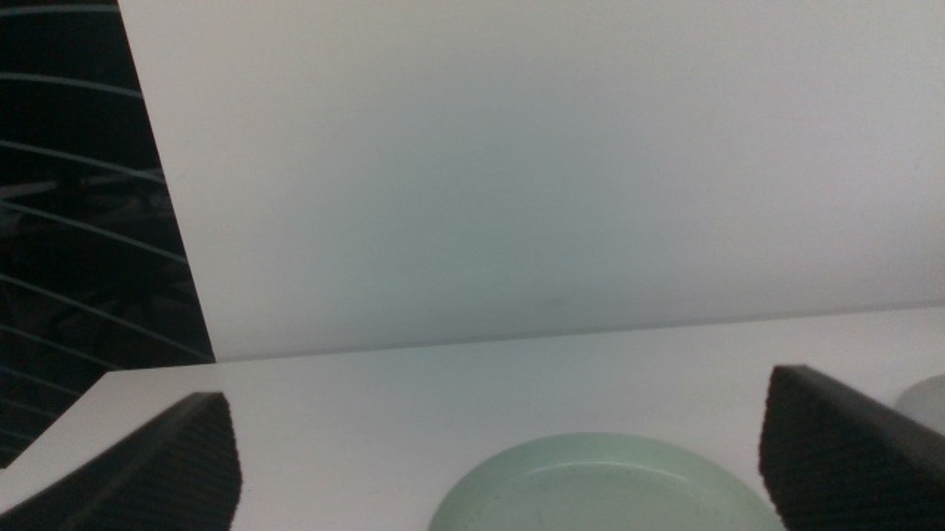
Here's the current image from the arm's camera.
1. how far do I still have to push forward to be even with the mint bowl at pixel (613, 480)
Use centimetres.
~22.8 cm
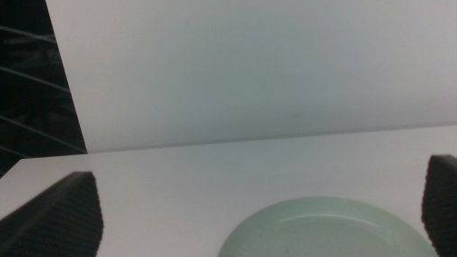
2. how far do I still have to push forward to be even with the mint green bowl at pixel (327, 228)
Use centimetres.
~22.4 cm
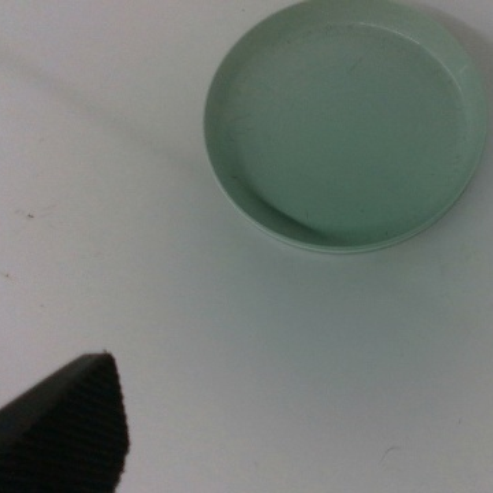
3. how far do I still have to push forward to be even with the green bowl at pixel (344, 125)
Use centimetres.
~32.9 cm
